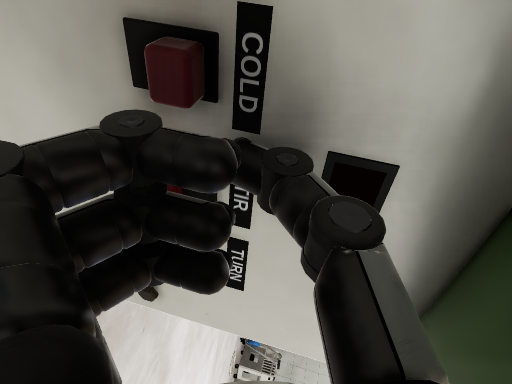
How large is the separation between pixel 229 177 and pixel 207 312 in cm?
19.4

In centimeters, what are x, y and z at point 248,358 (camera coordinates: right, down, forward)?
(-10.6, 235.0, 454.3)

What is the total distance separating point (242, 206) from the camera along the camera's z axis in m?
0.171

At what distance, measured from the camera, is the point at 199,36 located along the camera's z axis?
0.122 meters

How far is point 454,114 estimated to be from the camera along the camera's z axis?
11.7cm

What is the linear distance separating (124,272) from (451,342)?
147mm

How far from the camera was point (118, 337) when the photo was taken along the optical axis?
0.893m

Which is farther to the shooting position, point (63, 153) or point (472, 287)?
point (472, 287)

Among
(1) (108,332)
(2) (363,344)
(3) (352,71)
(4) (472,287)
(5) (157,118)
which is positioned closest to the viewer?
(2) (363,344)

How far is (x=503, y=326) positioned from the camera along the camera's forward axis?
118mm

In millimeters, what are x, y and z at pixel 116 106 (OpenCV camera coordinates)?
(-67, -41, 154)

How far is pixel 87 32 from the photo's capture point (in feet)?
0.444

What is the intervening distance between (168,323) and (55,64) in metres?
1.300

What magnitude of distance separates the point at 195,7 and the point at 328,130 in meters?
0.069

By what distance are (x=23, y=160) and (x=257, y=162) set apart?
71 mm

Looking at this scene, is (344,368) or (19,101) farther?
(19,101)

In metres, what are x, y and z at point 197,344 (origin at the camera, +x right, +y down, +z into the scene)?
(-0.342, 0.891, 1.880)

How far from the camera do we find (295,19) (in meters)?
0.112

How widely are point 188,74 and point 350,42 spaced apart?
0.058m

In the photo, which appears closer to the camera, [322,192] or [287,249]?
[322,192]

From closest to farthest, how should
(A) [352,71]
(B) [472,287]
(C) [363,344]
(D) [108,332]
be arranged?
(C) [363,344]
(A) [352,71]
(B) [472,287]
(D) [108,332]

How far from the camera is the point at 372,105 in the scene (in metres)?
0.122

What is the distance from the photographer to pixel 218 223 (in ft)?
0.313
